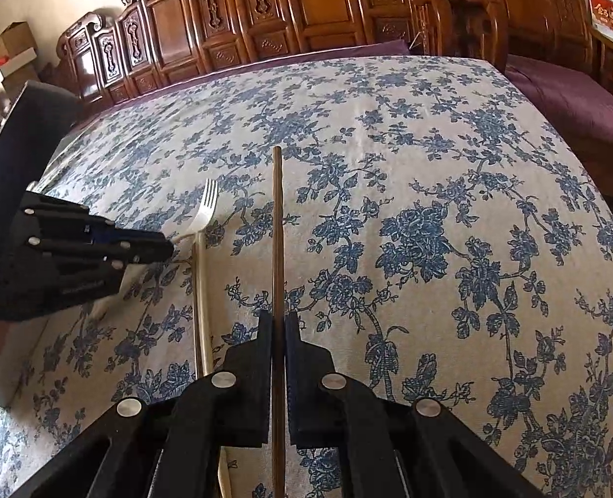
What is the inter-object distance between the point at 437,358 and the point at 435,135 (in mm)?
219

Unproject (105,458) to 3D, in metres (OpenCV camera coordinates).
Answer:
(-0.038, 0.042, 0.039)

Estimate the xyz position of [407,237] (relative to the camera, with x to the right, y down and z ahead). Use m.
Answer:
(0.067, -0.007, 0.191)

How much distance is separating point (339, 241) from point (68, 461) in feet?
0.612

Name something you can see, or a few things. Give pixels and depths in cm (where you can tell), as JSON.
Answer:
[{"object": "dark brown chopstick", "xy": [278, 308]}, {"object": "pale chopstick", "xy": [200, 298], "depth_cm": 18.8}, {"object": "blue floral tablecloth", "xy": [450, 210], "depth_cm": 19.9}]

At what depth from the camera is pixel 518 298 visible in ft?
0.479

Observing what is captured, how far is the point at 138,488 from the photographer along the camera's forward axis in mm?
40

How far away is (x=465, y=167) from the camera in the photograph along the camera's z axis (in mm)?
227

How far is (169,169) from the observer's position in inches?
12.57

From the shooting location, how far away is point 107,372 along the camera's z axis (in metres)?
0.161

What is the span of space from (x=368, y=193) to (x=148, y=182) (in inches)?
9.83

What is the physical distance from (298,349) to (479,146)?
0.864 feet

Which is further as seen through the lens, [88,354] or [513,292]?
[88,354]

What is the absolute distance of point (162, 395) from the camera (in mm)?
147

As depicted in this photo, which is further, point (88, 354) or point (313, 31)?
point (313, 31)

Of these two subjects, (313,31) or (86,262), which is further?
(313,31)

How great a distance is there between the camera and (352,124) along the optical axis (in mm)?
303

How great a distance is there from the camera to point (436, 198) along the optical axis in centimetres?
21.0
